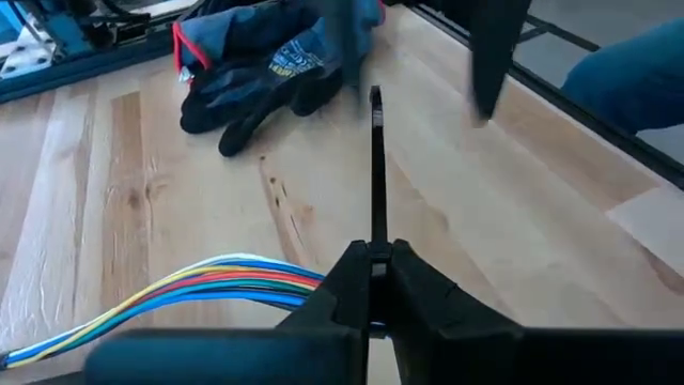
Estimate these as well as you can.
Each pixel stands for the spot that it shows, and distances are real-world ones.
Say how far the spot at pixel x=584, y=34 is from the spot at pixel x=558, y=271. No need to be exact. Approx. 211 cm.
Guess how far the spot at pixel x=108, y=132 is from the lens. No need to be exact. Approx. 32 cm.
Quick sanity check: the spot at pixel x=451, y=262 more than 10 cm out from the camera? Yes.
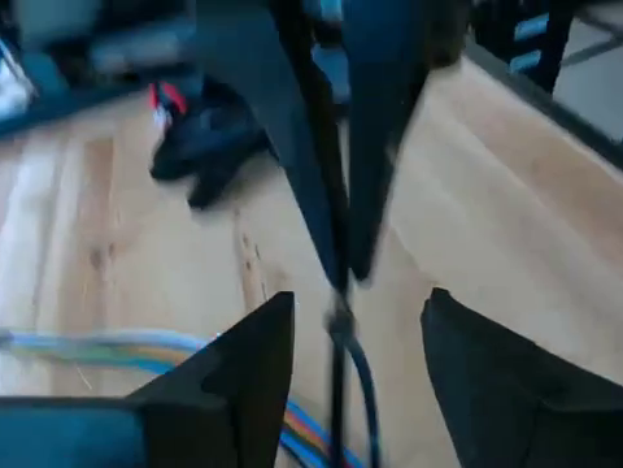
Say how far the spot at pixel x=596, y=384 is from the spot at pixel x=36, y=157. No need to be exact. Approx. 46 cm.
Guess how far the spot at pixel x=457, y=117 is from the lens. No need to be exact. Approx. 32 cm.
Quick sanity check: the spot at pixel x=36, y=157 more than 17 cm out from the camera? Yes.
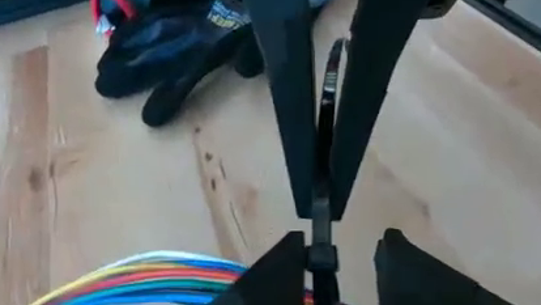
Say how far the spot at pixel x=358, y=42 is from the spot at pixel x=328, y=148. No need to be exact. Approx. 3 cm.
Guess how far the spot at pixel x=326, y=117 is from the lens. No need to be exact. Approx. 12 cm.
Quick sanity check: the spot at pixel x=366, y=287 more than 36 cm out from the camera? No.
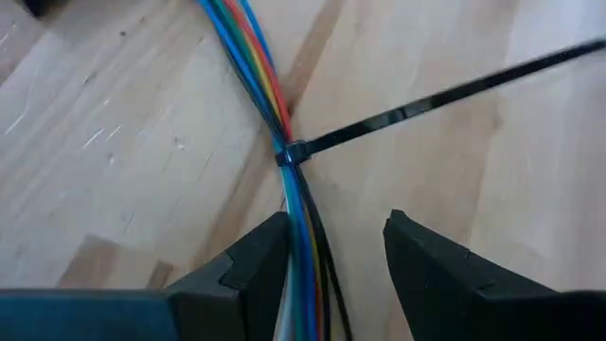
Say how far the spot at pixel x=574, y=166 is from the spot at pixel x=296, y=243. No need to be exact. Approx. 14 cm.
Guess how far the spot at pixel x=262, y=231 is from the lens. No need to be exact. Approx. 9 cm.
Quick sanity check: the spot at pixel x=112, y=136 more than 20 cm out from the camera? No.
